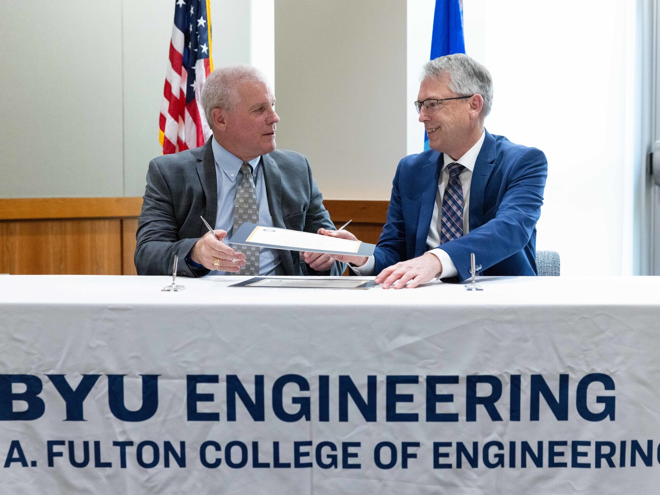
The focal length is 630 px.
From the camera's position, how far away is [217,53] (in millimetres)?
4421

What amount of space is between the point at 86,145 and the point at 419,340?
10.2ft

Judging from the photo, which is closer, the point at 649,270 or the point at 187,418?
the point at 187,418

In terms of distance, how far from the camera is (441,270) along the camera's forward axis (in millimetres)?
1534

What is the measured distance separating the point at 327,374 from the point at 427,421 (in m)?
0.22

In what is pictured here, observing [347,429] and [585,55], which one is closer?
[347,429]

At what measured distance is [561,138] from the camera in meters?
3.55

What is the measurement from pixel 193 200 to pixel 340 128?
1688 mm

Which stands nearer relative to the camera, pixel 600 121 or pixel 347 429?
pixel 347 429

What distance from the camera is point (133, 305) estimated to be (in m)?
1.29

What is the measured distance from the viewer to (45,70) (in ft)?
11.9

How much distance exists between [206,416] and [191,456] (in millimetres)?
85

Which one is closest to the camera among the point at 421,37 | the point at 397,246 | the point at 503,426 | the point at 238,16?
the point at 503,426

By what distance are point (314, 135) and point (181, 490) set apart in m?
2.68

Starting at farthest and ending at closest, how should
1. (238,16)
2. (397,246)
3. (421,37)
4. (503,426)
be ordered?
(238,16) > (421,37) > (397,246) > (503,426)

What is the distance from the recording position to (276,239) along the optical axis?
151 centimetres

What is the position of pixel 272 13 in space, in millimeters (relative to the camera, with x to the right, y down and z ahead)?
(-426, -1729, 4682)

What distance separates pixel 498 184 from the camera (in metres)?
1.94

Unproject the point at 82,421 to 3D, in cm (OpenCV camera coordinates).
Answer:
(-50, 35, 128)

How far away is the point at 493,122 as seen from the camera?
3.66 metres

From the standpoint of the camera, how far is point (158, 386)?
4.22 feet

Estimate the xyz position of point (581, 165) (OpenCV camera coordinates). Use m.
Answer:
(1.41, -0.46, 3.53)

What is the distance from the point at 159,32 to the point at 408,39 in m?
1.67
